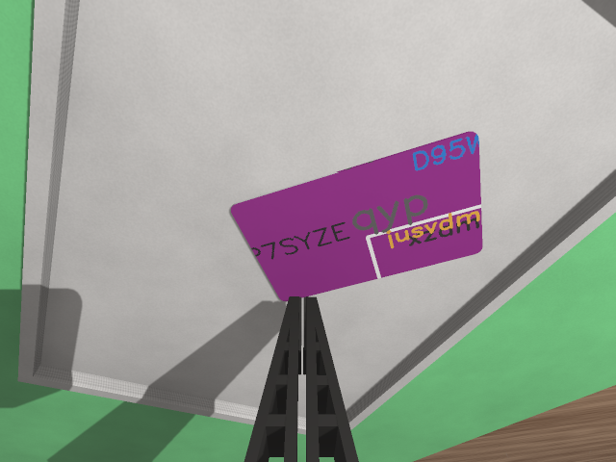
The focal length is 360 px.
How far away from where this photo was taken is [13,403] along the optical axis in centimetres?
20.8

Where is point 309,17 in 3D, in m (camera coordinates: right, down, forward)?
(0.000, -0.055, 0.093)

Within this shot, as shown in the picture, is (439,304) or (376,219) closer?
(376,219)

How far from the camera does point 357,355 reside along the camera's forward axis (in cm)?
18.6

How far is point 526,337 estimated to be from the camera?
0.187 metres

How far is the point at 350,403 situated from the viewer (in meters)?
0.216

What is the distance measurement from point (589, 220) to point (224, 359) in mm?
168

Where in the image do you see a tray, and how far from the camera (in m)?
(272, 119), 0.109 m

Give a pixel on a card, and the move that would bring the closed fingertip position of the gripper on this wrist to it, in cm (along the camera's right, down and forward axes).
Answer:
[369,219], offset (2.5, -3.6, -1.2)

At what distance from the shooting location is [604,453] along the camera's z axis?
29.5 cm

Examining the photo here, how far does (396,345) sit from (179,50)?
0.517 feet

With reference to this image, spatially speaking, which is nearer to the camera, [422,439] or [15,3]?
[15,3]

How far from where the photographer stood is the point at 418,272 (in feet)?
0.495

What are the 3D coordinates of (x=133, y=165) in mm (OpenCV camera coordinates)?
(-57, -21, 116)

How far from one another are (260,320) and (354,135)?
9.6cm

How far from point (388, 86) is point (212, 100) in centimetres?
5.1

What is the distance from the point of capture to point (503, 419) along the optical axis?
0.798 ft

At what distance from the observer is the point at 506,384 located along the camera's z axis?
21.6cm

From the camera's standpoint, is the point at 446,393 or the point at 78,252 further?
the point at 446,393
